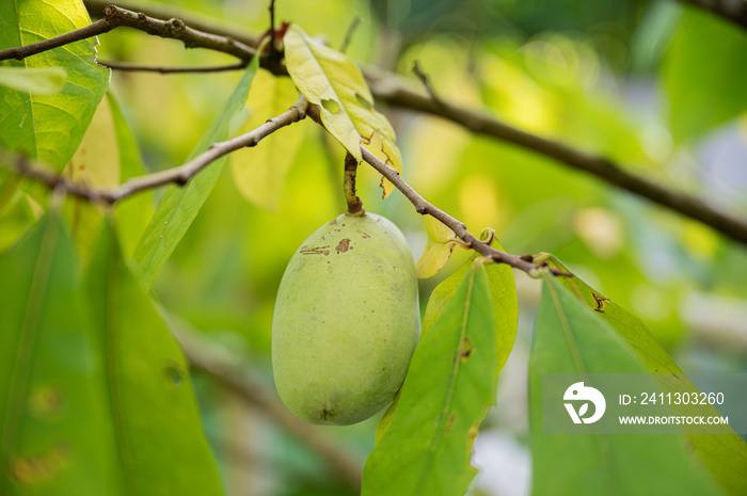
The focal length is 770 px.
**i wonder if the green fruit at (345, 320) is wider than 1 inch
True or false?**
True

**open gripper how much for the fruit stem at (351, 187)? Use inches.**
Approximately 0.2 inches

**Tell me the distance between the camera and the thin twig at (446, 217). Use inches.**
Approximately 12.8 inches

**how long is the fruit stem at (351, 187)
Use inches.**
Approximately 1.2 inches

